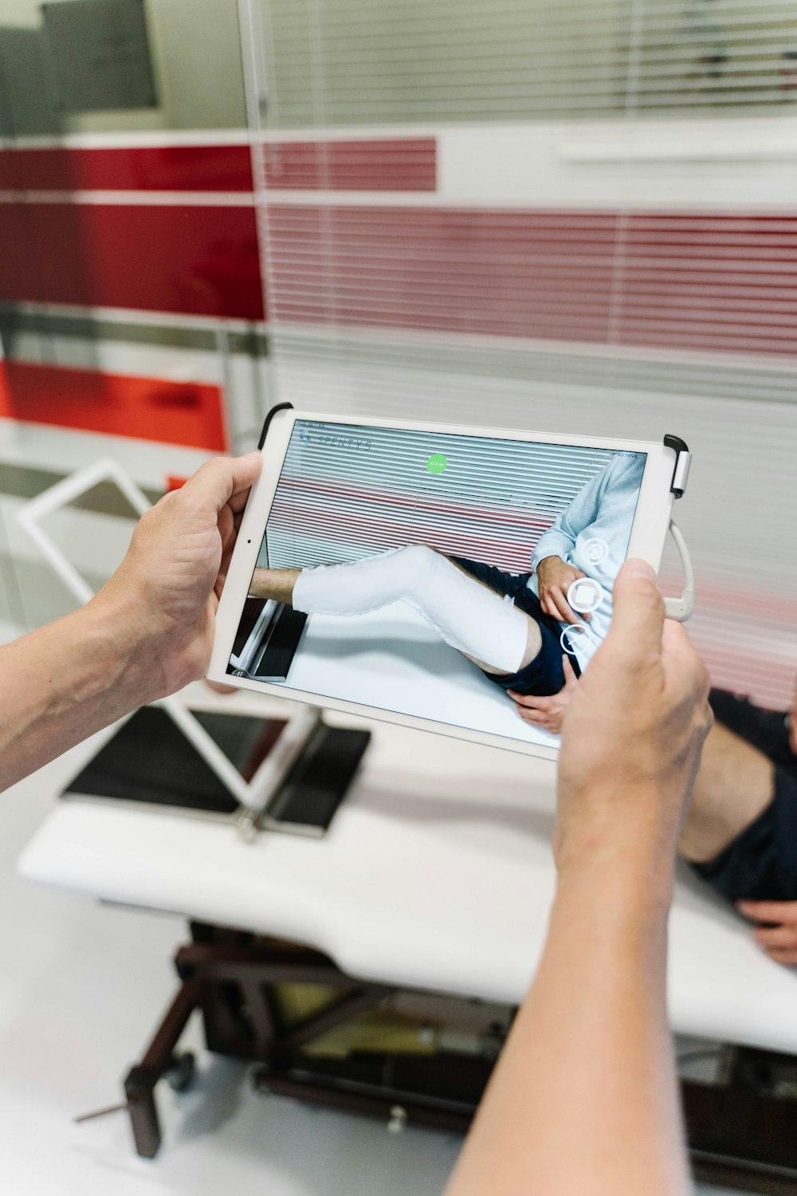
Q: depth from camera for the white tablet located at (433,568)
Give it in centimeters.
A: 71.2 centimeters
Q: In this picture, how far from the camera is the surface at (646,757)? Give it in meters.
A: 0.524 meters
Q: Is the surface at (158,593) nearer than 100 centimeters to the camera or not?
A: Yes
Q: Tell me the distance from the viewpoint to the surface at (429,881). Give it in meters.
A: 0.841 meters
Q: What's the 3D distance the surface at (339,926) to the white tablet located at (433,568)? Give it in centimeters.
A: 28.0 centimeters
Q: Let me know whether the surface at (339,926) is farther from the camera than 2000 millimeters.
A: No
